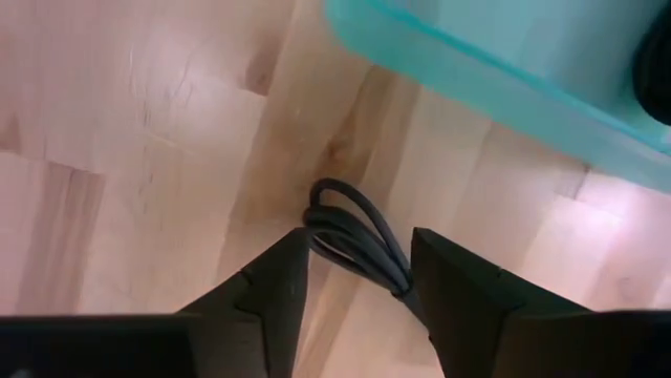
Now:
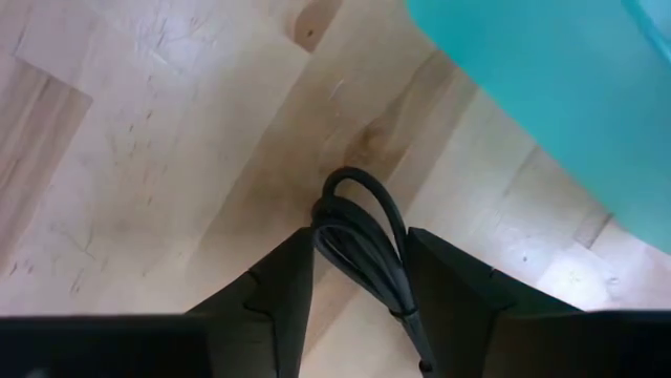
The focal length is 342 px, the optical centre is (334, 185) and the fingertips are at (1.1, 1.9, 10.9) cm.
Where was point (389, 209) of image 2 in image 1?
[369, 211]
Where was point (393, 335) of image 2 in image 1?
[403, 317]
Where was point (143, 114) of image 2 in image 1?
[146, 179]
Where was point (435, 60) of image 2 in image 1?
[375, 71]
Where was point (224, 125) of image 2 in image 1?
[211, 170]
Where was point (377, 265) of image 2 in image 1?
[371, 257]
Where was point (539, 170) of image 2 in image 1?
[503, 140]
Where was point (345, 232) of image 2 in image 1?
[336, 235]
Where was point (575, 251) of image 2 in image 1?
[561, 204]
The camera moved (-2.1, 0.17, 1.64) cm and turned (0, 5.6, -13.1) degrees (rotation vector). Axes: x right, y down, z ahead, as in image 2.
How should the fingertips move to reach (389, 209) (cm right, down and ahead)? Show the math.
Same point in image 1: (369, 211)
Lens distortion: small
Corrected for the turn = (369, 211) rotated by (0, -5.6, 13.1) degrees = (329, 214)
Parallax in x = 329 − 389 = -60 px
Pixels from centre = 329 − 334 = -5 px
Depth = (focal length × move right − pixels from centre × move ahead) ÷ parallax = (342 × (-2.1) − (-5) × 1.64) ÷ (-60) = (-718.2 − (-8.2)) ÷ (-60) = -710 ÷ (-60) = 11.8 cm
Right of the camera = (x − centre x) × depth ÷ focal length = (389 − 334) × 11.8 ÷ 342 = 1.9 cm
Down from the camera = (y − centre y) × depth ÷ focal length = (209 − 185) × 11.8 ÷ 342 = 0.8 cm
Offset = (right, down, depth) − fingertips = (1.9, 0.8, 11.8) − (1.1, 1.9, 10.9) = (0.8, -1.1, 0.9) cm
Would closing now pinch that exact spot? maybe
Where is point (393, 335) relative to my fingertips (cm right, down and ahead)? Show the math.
Same point in image 1: (403, 317)
Lens distortion: small
Corrected for the turn = (403, 317) rotated by (0, -5.6, 13.1) degrees = (338, 324)
Parallax in x = 338 − 393 = -55 px
Pixels from centre = 338 − 334 = 4 px
Depth = (focal length × move right − pixels from centre × move ahead) ÷ parallax = (342 × (-2.1) − 4 × 1.64) ÷ (-55) = (-718.2 − 6.56) ÷ (-55) = -724.76 ÷ (-55) = 13.2 cm
Right of the camera = (x − centre x) × depth ÷ focal length = (393 − 334) × 13.2 ÷ 342 = 2.3 cm
Down from the camera = (y − centre y) × depth ÷ focal length = (335 − 185) × 13.2 ÷ 342 = 5.8 cm
Offset = (right, down, depth) − fingertips = (2.3, 5.8, 13.2) − (1.1, 1.9, 10.9) = (1.2, 3.9, 2.3) cm
Would closing now pinch that exact spot? no
